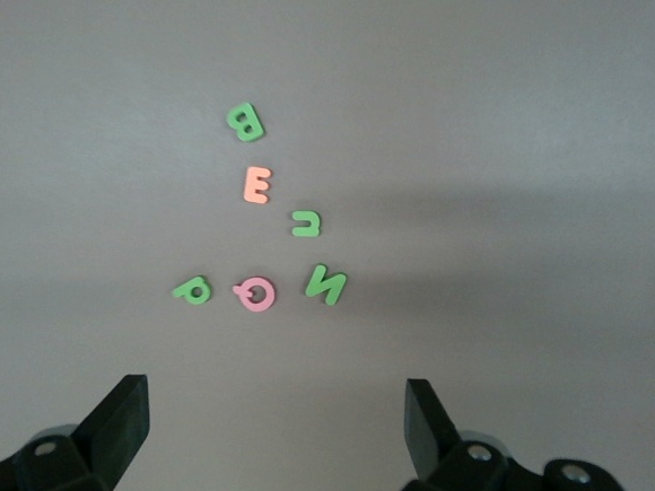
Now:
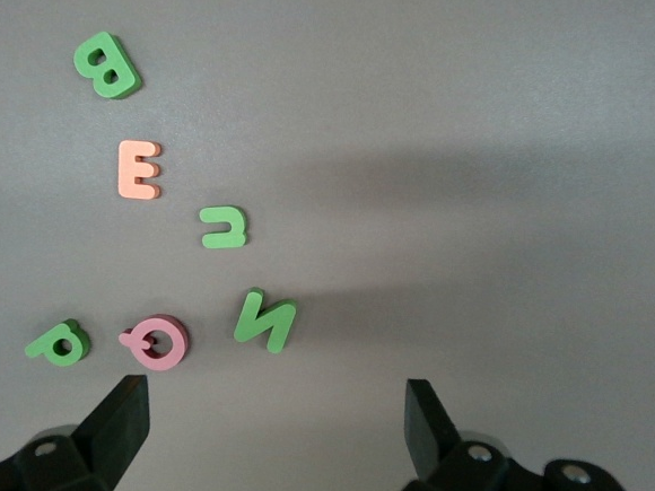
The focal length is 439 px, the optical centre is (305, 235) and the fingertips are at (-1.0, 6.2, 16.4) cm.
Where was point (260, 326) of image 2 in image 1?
[322, 287]
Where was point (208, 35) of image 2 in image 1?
[307, 108]
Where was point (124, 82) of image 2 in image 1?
[255, 132]
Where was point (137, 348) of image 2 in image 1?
[243, 296]
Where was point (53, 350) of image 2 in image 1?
[190, 294]
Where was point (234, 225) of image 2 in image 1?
[313, 223]
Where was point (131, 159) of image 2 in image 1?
[254, 178]
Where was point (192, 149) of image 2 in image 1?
[291, 175]
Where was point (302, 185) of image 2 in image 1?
[357, 202]
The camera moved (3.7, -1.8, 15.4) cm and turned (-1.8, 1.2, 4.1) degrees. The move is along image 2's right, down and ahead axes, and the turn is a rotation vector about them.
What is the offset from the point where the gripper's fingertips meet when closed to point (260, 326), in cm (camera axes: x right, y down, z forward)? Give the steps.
Same point in image 1: (322, 287)
Lens distortion: small
Without the rotation = (322, 287) rotated by (1.8, -1.2, -4.1) degrees = (316, 272)
Parallax in x = 316 − 260 = 56 px
Pixels from centre = 316 − 305 = 11 px
Depth = (focal length × move right − pixels from centre × move ahead) ÷ parallax = (439 × 3.7 − 11 × 15.4) ÷ 56 = (1624.3 − 169.4) ÷ 56 = 1454.9 ÷ 56 = 26.0 cm
Right of the camera = (x − centre x) × depth ÷ focal length = (260 − 305) × 26.0 ÷ 439 = -2.7 cm
Down from the camera = (y − centre y) × depth ÷ focal length = (326 − 235) × 26.0 ÷ 439 = 5.4 cm
From the fingertips = (right, down, depth) − fingertips = (-2.7, 5.4, 26.0) − (-1.0, 6.2, 16.4) = (-1.7, -0.8, 9.6) cm
Between the fingers? no
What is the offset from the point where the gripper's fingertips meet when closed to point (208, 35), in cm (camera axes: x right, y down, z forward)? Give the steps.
Same point in image 1: (307, 108)
Lens distortion: small
Without the rotation = (307, 108) rotated by (1.8, -1.2, -4.1) degrees = (288, 93)
Parallax in x = 288 − 208 = 80 px
Pixels from centre = 288 − 305 = -17 px
Depth = (focal length × move right − pixels from centre × move ahead) ÷ parallax = (439 × 3.7 − (-17) × 15.4) ÷ 80 = (1624.3 − (-261.8)) ÷ 80 = 1886.1 ÷ 80 = 23.6 cm
Right of the camera = (x − centre x) × depth ÷ focal length = (208 − 305) × 23.6 ÷ 439 = -5.2 cm
Down from the camera = (y − centre y) × depth ÷ focal length = (35 − 235) × 23.6 ÷ 439 = -10.8 cm
From the fingertips = (right, down, depth) − fingertips = (-5.2, -10.8, 23.6) − (-1.0, 6.2, 16.4) = (-4.2, -17.0, 7.2) cm
Between the fingers? no
